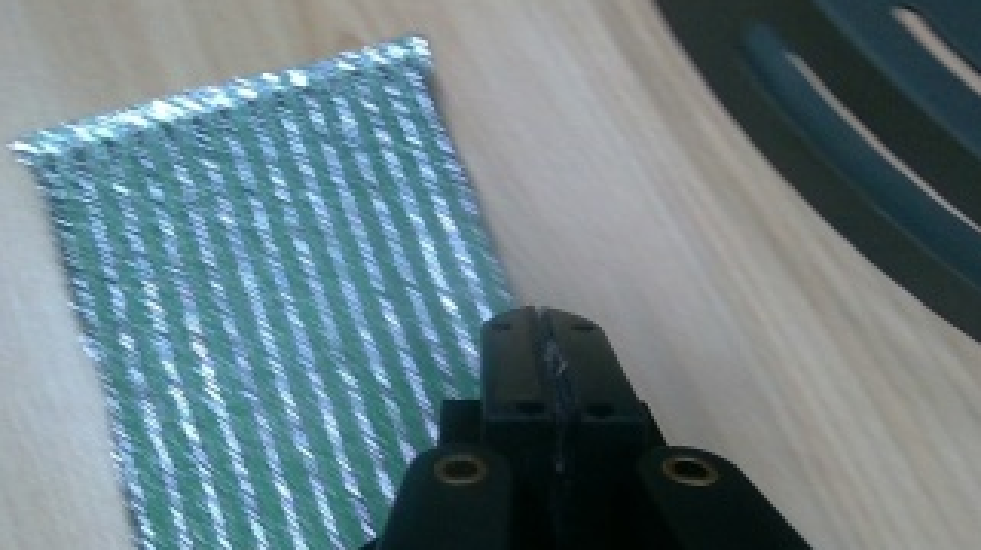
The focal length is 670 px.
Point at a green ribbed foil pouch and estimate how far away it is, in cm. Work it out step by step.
Location: (288, 282)
Edges: (99, 374), (493, 253)
Apparent span = √((493 - 99)² + (374 - 253)²) = 412 px
True span ≈ 9.0 cm
Depth = focal length · true span / apparent span = 670 · 9.0 / 412 = 14.6 cm
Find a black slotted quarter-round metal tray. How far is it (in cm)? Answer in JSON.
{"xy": [915, 84], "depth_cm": 13.6}
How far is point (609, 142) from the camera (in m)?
0.17
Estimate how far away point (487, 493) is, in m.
0.07
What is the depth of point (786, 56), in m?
0.15
